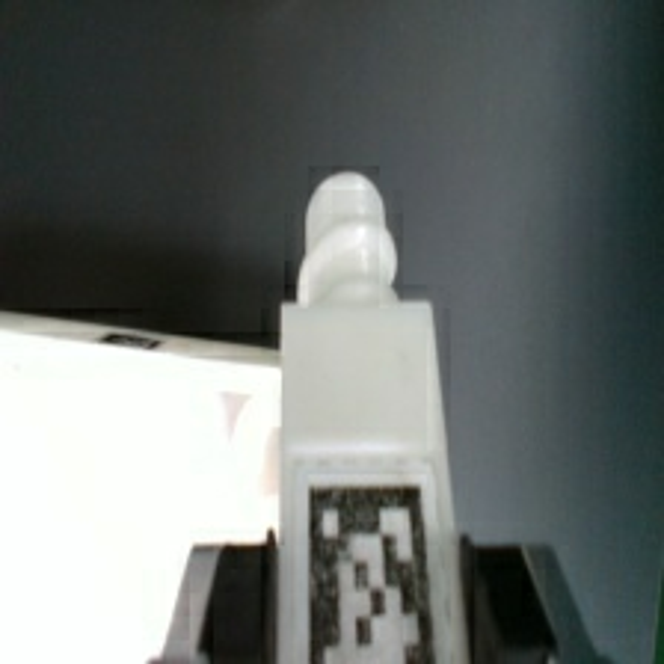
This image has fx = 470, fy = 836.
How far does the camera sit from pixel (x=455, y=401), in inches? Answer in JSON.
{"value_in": 8.5}
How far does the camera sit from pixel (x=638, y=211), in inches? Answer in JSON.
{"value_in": 8.7}
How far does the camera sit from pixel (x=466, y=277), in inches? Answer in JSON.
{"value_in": 8.4}
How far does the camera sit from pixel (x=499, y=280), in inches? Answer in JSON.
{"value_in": 8.5}
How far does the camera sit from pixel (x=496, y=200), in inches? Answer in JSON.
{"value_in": 8.4}
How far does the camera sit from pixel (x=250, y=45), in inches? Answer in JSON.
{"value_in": 7.8}
